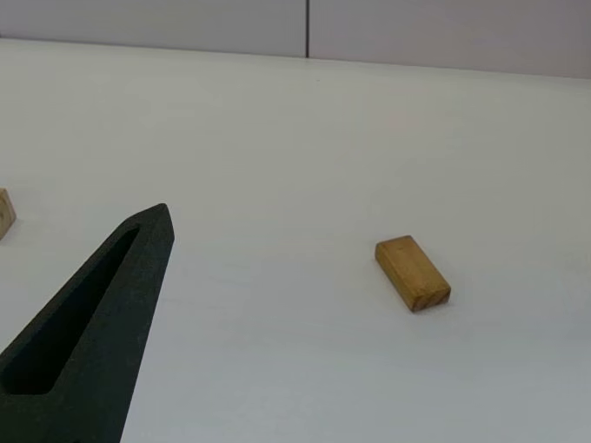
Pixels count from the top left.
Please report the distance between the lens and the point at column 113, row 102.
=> 59.6 cm
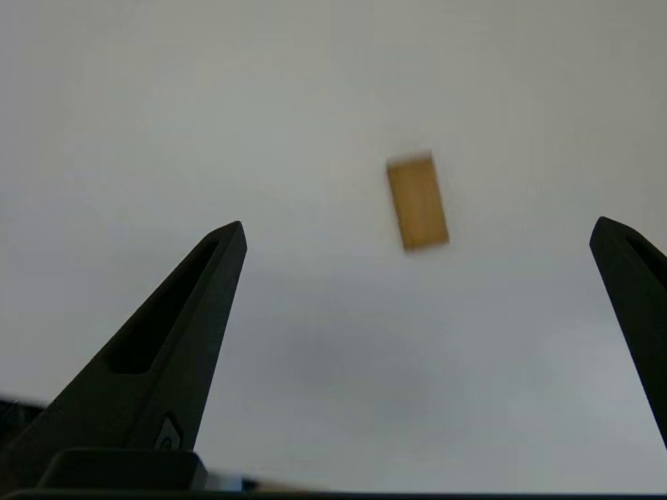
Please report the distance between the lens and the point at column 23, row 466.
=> 6.5 cm
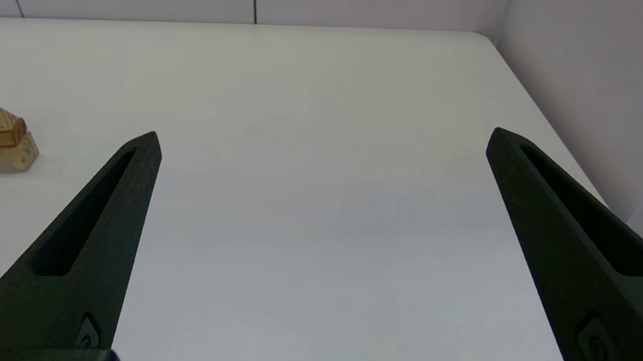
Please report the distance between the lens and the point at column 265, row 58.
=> 57.7 cm
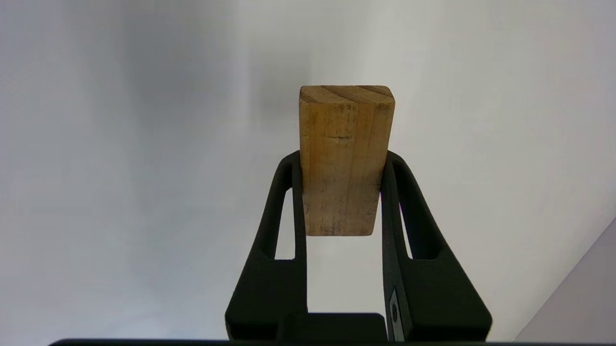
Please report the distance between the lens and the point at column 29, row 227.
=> 21.9 cm
